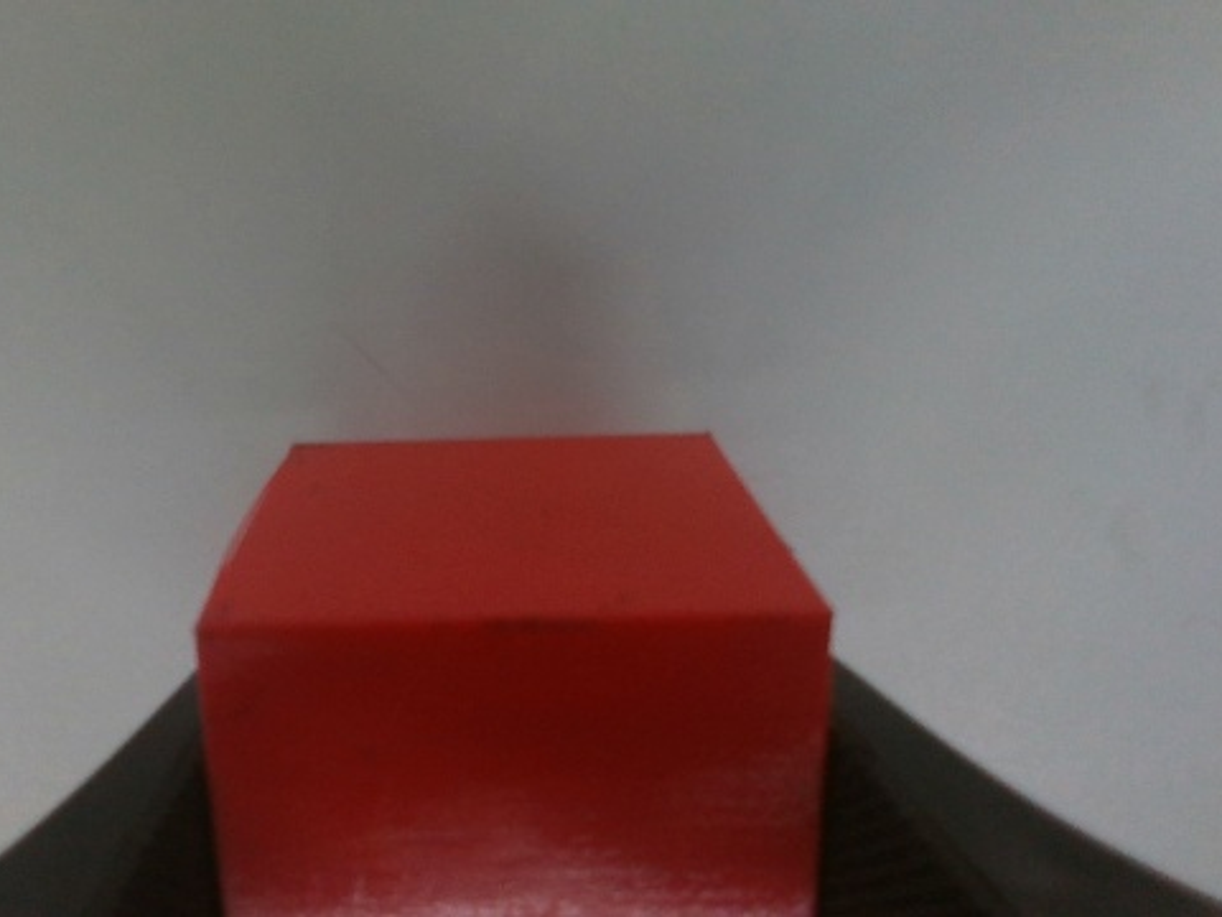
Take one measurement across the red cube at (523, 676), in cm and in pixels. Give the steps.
Actual span ≈ 5.2 cm
Endpoints: (199, 676), (828, 676)
Span in pixels = 828 - 199 = 629 px
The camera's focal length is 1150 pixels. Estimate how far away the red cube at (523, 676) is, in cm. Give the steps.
Distance from the camera = focal length · actual span / span in pixels = 1150 · 5.2 / 629 = 9.5 cm
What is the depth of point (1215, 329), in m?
0.153
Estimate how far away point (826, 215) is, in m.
0.148
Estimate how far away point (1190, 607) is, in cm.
16.2
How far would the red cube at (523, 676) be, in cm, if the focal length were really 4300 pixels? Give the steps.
Distance from the camera = focal length · actual span / span in pixels = 4300 · 5.2 / 629 = 35.5 cm
